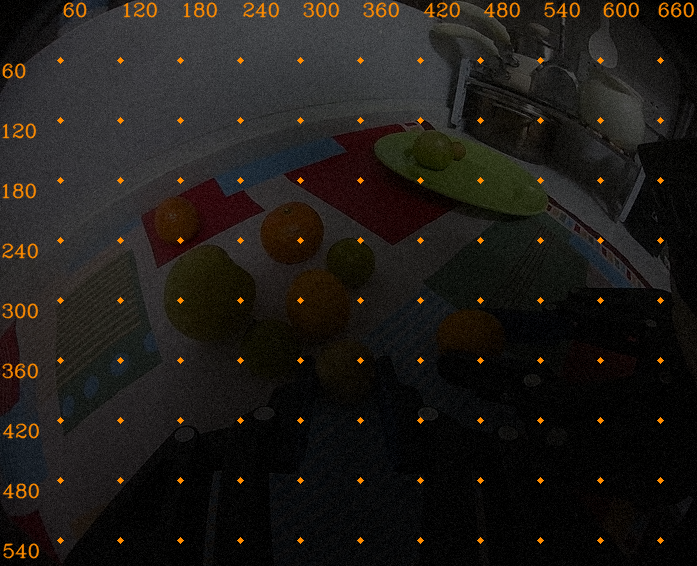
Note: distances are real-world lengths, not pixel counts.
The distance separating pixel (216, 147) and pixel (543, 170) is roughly 53.9 cm.
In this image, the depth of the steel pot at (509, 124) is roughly 34.2 cm.
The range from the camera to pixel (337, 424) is 11.2 cm.
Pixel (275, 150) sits 27.0 cm from the camera.
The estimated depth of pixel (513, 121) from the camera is 33.3 cm.
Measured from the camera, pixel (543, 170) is 36.8 cm away.
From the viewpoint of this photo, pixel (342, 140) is 30.0 cm away.
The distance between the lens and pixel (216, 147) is 22.6 cm.
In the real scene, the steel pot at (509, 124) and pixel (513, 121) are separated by 1.0 cm, point to point.
